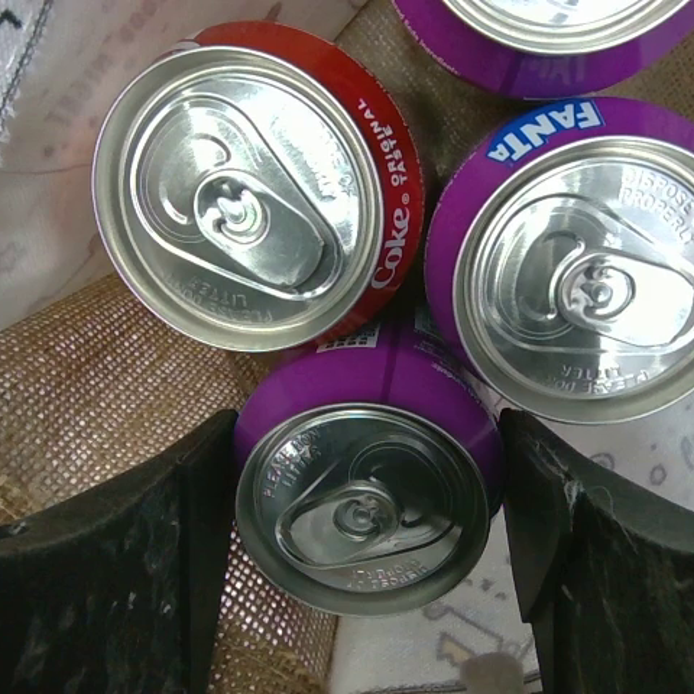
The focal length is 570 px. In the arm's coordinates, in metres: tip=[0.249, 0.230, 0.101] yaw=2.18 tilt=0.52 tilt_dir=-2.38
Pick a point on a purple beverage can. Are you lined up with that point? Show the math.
Purple beverage can: at (369, 447)
Going straight down, the gripper lands at: (372, 419)
Gap right in the image ≈ 0.005 m
Gap up in the image ≈ 0.017 m, ignoring height (the point only appears below the landing spot because of the viewpoint)
Image right, in the arm's axes = (cos(yaw), sin(yaw)) = (cos(2.18), sin(2.18)) = (-0.572, 0.820)
Image up, in the arm's axes = (-sin(yaw), cos(yaw)) = (-0.820, -0.572)
Move = gap right × image right + gap up × image up = 0.005 × (-0.572, 0.820) + 0.017 × (-0.820, -0.572) = (-0.017, -0.006) m
New position = tip + move = (0.249, 0.230) + (-0.017, -0.006) = (0.232, 0.224) m
Length of the move = √((-0.017)² + (-0.006)²) = 0.018 m
Lined up (within 0.02 m)? 0.018 < 0.02, so yes
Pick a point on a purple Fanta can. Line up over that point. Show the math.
Purple Fanta can: at (593, 249)
Going straight down, the gripper lands at: (372, 419)
Gap right in the image ≈ 0.043 m
Gap up in the image ≈ 0.052 m
Image right, in the arm's axes = (cos(yaw), sin(yaw)) = (cos(2.18), sin(2.18)) = (-0.572, 0.820)
Image up, in the arm's axes = (-sin(yaw), cos(yaw)) = (-0.820, -0.572)
Move = gap right × image right + gap up × image up = 0.043 × (-0.572, 0.820) + 0.052 × (-0.820, -0.572) = (-0.067, 0.006) m
New position = tip + move = (0.249, 0.230) + (-0.067, 0.006) = (0.182, 0.236) m
Length of the move = √((-0.067)² + 0.006²) = 0.067 m
Lined up before moving (within 0.02 m)? 0.067 ≥ 0.02, so no
